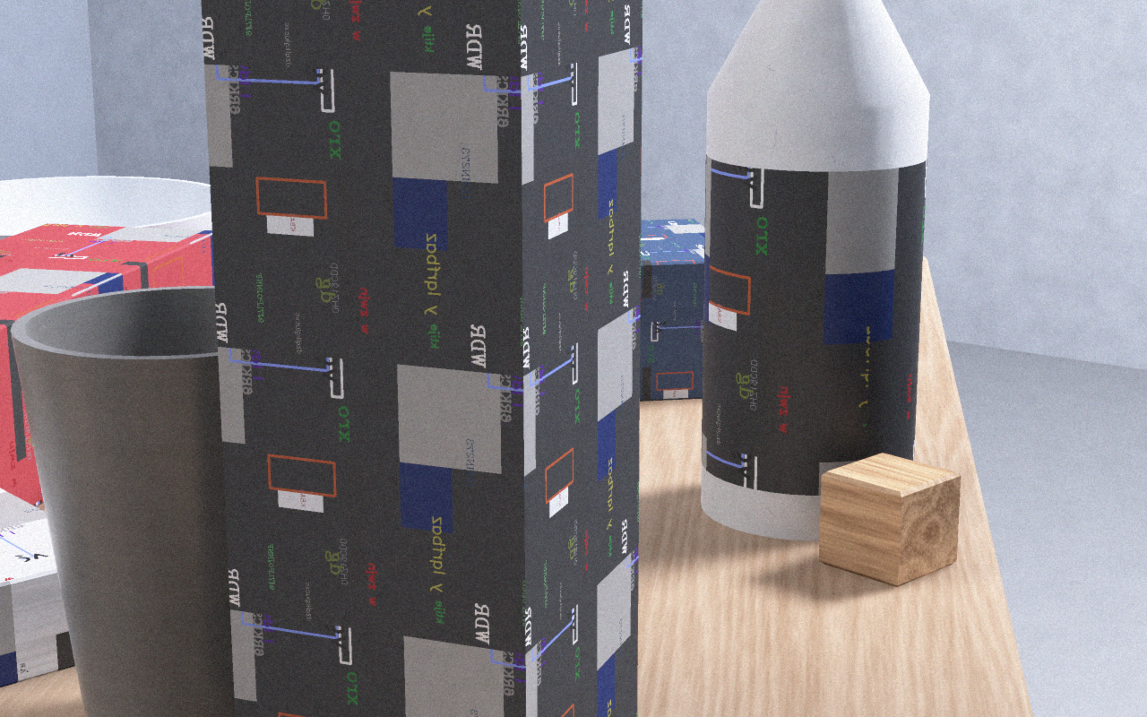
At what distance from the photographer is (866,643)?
1.744 ft

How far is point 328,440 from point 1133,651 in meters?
2.02

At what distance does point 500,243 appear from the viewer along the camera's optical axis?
1.204 ft

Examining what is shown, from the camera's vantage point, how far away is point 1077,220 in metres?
3.53

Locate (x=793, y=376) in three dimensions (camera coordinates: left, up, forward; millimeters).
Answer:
(-68, -6, 601)

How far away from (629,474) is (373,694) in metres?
0.08

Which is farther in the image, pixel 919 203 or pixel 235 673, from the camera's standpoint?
pixel 919 203

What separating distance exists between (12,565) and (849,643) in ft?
0.74

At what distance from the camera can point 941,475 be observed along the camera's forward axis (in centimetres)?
58.1

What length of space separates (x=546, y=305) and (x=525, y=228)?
20 millimetres

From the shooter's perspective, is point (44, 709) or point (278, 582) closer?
point (278, 582)

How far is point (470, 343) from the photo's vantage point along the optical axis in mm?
374

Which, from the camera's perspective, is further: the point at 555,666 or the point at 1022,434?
the point at 1022,434

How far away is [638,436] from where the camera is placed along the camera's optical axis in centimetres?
44.0

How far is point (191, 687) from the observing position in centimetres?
44.9

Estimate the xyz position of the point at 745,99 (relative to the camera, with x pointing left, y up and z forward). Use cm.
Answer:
(-5.2, 7.8, 58.9)

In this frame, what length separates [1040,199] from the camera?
3565 mm
